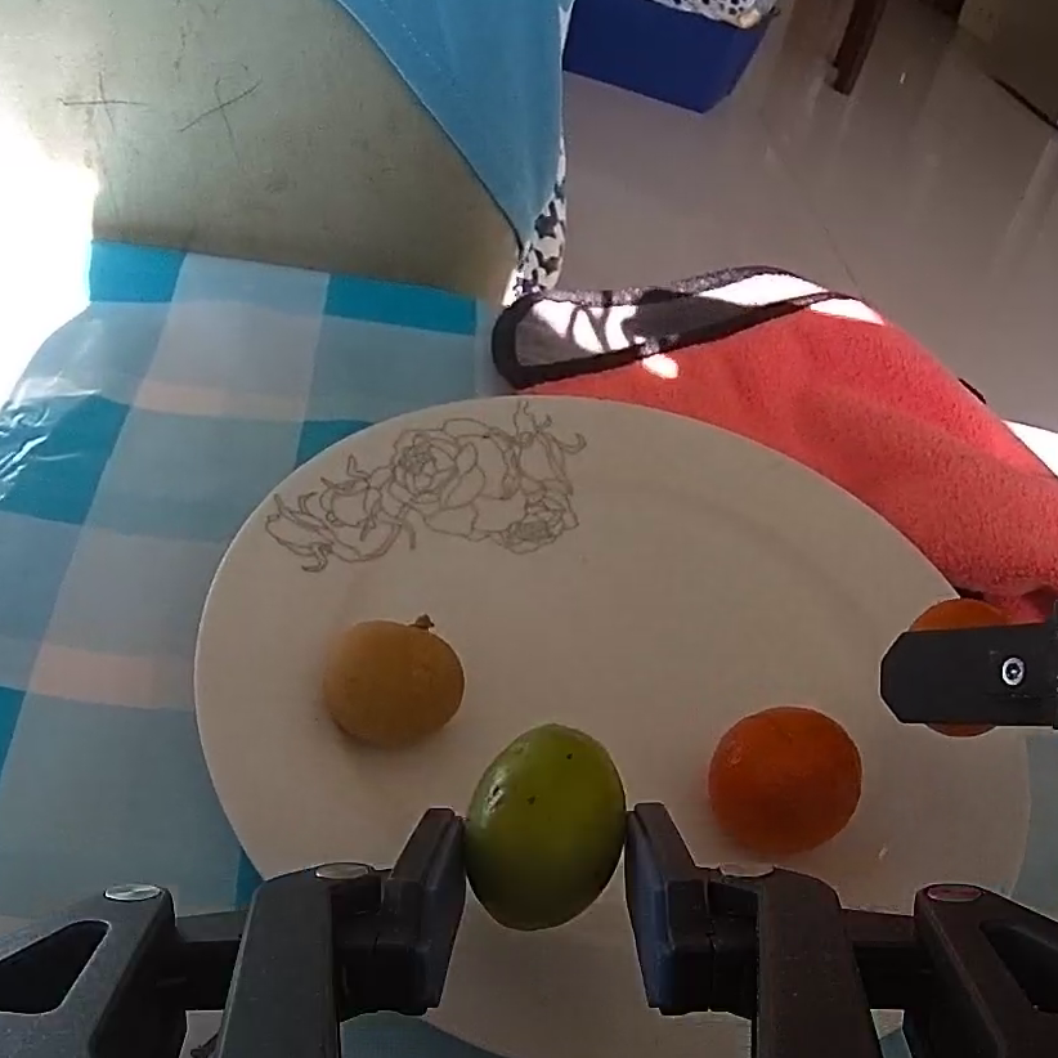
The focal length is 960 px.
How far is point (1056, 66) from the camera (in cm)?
243.9
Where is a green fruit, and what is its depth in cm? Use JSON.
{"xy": [546, 824], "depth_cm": 14.4}
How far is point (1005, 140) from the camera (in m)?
2.157
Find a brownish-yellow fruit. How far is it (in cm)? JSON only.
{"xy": [394, 682], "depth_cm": 20.2}
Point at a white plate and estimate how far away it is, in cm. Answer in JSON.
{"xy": [681, 534], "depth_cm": 27.8}
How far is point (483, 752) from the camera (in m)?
0.216
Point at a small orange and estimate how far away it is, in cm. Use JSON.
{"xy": [784, 781], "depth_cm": 19.7}
